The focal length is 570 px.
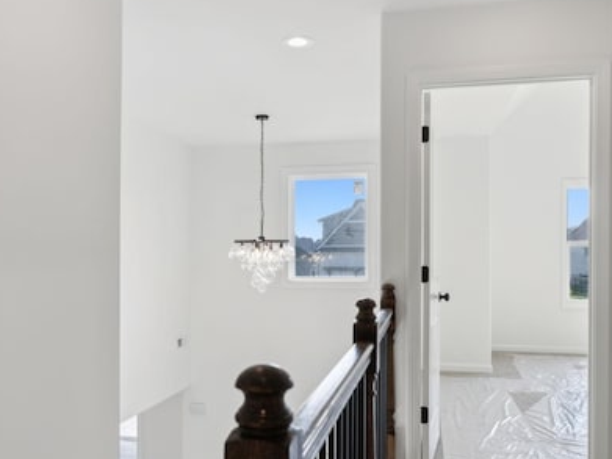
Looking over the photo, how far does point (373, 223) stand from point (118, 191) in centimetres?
427

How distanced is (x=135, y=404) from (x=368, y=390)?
4055mm

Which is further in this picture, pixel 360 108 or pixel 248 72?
pixel 360 108

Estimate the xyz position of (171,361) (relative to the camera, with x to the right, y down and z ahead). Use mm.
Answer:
(-1467, 1430, 6113)

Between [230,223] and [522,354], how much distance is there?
12.9ft

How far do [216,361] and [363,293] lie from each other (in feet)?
6.18

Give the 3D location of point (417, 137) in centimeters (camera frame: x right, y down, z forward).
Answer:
(56, -46, 297)

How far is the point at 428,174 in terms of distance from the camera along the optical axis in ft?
10.3

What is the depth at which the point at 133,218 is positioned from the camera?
17.6 ft

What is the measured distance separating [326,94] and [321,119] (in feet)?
2.78

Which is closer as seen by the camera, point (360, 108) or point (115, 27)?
point (115, 27)

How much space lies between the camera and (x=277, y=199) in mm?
6661

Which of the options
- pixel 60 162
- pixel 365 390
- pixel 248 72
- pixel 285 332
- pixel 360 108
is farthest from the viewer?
pixel 285 332

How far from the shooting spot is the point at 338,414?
1192mm

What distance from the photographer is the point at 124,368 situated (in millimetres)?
5060

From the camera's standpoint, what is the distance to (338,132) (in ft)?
19.9

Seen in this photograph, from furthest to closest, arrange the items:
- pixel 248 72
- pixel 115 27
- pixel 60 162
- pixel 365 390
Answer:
pixel 248 72 → pixel 115 27 → pixel 60 162 → pixel 365 390

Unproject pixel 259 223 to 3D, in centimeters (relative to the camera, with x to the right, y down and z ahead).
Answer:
(-55, -7, 666)

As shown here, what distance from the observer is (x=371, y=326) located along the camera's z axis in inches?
70.8

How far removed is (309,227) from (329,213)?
0.28m

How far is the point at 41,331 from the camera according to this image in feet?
6.34

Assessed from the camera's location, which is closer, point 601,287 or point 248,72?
point 601,287

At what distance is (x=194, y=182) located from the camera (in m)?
6.79
